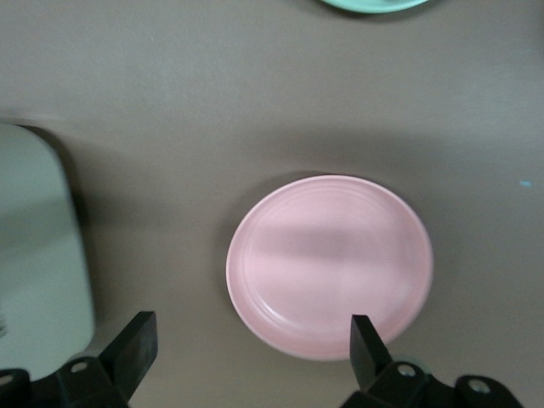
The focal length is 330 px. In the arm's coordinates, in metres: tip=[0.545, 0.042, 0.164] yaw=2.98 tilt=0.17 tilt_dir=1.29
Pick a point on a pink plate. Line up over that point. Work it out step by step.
Pink plate: at (331, 248)
Where the gripper would land: (267, 226)
Offset right in the picture ≈ 0.065 m
Offset up in the picture ≈ -0.025 m
Picture right, in the arm's axes = (cos(yaw), sin(yaw)) = (cos(2.98), sin(2.98)) = (-0.987, 0.161)
Picture up, in the arm's axes = (-sin(yaw), cos(yaw)) = (-0.161, -0.987)
Move = offset right × picture right + offset up × picture up = 0.065 × (-0.987, 0.161) + (-0.025) × (-0.161, -0.987) = (-0.060, 0.035) m
Target = tip + move = (0.545, 0.042) + (-0.060, 0.035) = (0.485, 0.077) m
Length of the move = √((-0.060)² + 0.035²) = 0.069 m
Already lined up (within 0.02 m)? 0.069 ≥ 0.02, so no
